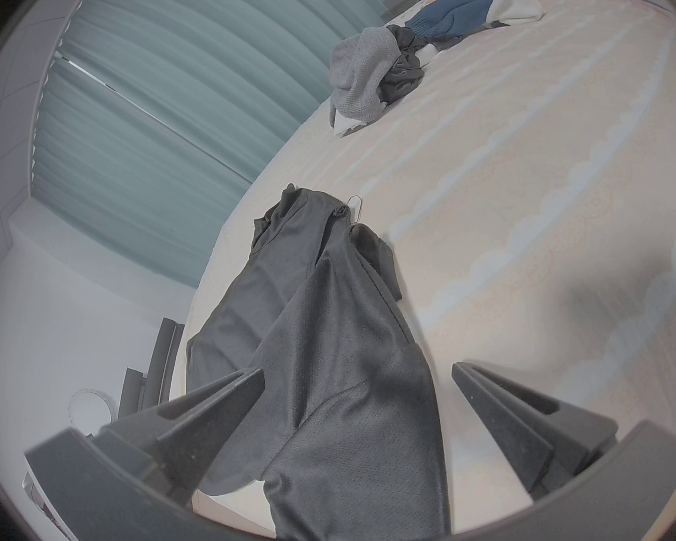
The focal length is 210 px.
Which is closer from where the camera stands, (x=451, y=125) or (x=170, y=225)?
(x=451, y=125)

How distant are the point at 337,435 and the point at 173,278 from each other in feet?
9.22

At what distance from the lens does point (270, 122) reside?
1.24m

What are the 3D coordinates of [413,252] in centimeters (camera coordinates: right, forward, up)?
(5.5, 14.5, 1.3)

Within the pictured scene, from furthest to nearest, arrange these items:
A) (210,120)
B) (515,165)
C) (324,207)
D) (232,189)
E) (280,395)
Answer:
(232,189)
(210,120)
(324,207)
(280,395)
(515,165)

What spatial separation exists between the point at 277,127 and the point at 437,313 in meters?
1.63

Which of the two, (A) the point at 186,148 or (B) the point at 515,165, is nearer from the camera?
(B) the point at 515,165

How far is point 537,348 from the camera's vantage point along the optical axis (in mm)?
67

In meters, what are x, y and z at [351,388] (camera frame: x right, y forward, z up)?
(0.008, 0.123, -0.075)

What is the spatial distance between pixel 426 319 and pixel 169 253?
100.92 inches

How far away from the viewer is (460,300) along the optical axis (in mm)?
107

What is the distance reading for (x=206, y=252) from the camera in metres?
1.98

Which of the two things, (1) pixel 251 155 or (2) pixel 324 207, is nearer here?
(2) pixel 324 207

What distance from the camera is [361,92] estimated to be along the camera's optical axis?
263mm

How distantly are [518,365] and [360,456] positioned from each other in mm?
97

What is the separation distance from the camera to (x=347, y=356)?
0.14 metres

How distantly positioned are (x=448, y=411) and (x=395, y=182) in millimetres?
193

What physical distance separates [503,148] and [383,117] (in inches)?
9.17

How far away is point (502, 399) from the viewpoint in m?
0.05

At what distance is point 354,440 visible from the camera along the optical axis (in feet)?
0.33

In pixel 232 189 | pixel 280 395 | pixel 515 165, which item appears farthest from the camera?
pixel 232 189

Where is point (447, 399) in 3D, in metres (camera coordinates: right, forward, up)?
(0.055, 0.089, -0.067)

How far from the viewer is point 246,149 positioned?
1334mm
